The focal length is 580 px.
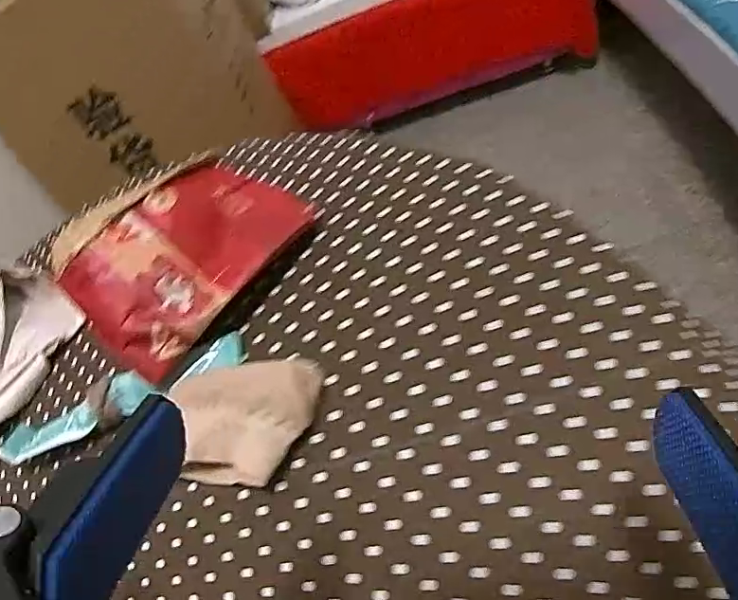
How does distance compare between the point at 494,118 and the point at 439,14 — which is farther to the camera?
the point at 494,118

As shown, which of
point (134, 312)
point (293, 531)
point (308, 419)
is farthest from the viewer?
point (134, 312)

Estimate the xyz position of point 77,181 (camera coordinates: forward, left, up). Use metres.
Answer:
(1.065, 0.597, 0.223)

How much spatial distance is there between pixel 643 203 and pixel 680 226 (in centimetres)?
9.9

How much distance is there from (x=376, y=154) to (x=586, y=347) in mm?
163

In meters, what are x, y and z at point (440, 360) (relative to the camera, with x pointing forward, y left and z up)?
(0.225, -0.027, -0.024)

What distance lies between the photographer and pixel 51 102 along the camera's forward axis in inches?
36.15

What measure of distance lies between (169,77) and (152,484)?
0.975m

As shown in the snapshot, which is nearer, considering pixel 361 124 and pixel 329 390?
pixel 329 390

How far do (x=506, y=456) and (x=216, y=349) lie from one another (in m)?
0.138

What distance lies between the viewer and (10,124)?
938 mm

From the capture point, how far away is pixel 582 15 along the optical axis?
4.081 feet

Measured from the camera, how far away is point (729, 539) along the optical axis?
0.253ft

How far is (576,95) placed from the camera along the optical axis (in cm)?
133.6

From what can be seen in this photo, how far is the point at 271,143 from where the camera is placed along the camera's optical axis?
359mm

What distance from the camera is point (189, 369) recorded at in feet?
0.838

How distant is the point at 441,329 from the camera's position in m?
0.232

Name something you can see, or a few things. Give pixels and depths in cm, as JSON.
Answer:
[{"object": "white bag", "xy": [9, 350], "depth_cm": 31.9}, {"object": "tan paper", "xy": [246, 416], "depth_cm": 21.9}, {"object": "red packet", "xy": [180, 264], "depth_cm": 25.9}, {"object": "teal wrapper", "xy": [57, 435], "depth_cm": 26.4}]
